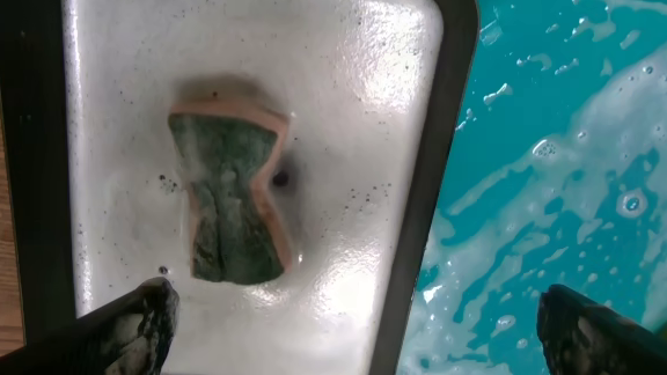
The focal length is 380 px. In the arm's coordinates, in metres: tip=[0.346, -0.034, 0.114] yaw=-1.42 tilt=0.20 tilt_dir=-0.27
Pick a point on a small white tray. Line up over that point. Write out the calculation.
Small white tray: pixel (368, 64)
Going straight down, the gripper lands at: (340, 174)
Error right in the picture ≈ 0.014 m
Error up in the picture ≈ 0.057 m
Picture right, in the arm's axes = (cos(yaw), sin(yaw)) = (cos(-1.42), sin(-1.42)) = (0.150, -0.989)
Picture up, in the arm's axes = (-sin(yaw), cos(yaw)) = (0.989, 0.150)
Move = error right · picture right + error up · picture up = 0.014 · (0.150, -0.989) + 0.057 · (0.989, 0.150) = (0.058, -0.005) m
Target = tip + move = (0.346, -0.034) + (0.058, -0.005) = (0.404, -0.039) m
Distance to move = √(0.058² + (-0.005)²) = 0.058 m
Lined up before the move (within 0.02 m)? 0.058 ≥ 0.02, so no
